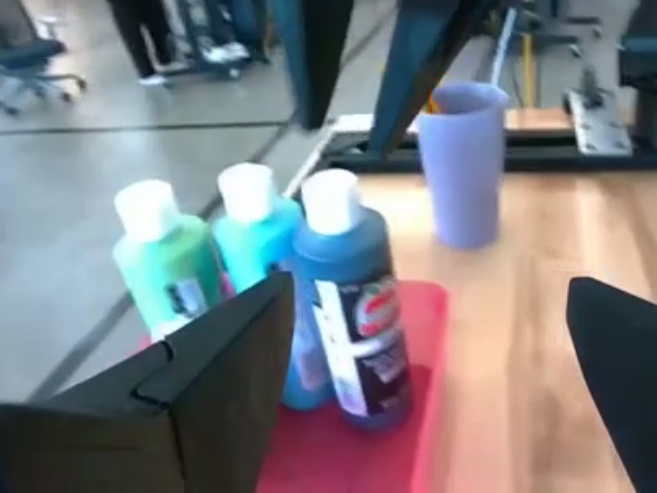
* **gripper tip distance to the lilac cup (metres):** 0.315
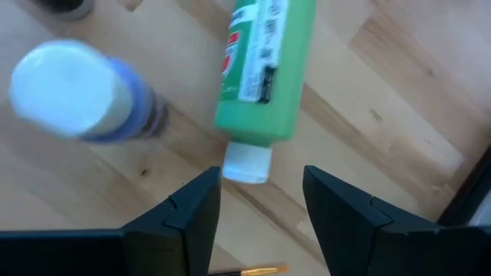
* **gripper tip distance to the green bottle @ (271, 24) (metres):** 0.081
